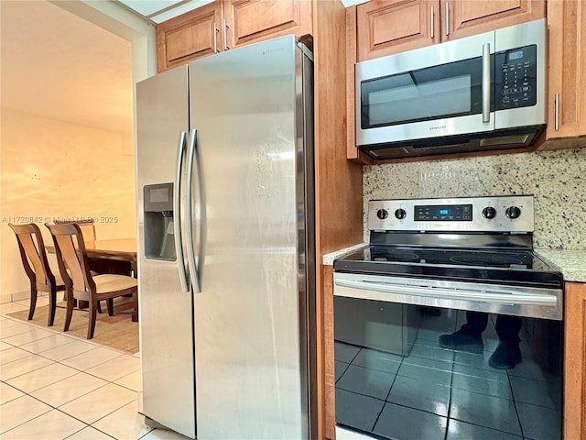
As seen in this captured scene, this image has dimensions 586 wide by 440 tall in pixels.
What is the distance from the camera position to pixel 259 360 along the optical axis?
133cm

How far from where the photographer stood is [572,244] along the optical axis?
1.54 m

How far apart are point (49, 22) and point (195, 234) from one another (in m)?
2.03

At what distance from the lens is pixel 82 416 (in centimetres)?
179

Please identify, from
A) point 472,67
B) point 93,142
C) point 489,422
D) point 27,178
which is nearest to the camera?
point 489,422

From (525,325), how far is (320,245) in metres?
0.76

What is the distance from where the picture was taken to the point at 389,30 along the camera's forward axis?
61.9 inches

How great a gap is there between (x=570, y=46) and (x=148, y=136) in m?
1.81

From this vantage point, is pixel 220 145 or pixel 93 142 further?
pixel 93 142

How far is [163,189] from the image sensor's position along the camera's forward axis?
154 cm

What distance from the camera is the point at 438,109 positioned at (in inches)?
58.2

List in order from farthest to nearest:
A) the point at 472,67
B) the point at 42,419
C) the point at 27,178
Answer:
the point at 27,178 > the point at 42,419 > the point at 472,67

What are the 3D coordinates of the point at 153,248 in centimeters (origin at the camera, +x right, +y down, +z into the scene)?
(-69, 14, 162)

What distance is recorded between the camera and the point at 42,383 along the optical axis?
214cm

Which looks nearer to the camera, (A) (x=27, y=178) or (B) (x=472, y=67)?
(B) (x=472, y=67)

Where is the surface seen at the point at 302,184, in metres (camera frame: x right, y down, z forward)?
(0.04, -0.14, 1.29)

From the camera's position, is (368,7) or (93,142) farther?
(93,142)

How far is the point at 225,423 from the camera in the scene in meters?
1.42

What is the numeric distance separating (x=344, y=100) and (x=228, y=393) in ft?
4.85

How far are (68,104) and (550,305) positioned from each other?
192 inches

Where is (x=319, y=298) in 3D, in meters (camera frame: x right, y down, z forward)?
(0.11, 0.33, 1.39)

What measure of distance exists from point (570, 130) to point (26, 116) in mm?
5677

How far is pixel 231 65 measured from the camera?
1358 mm
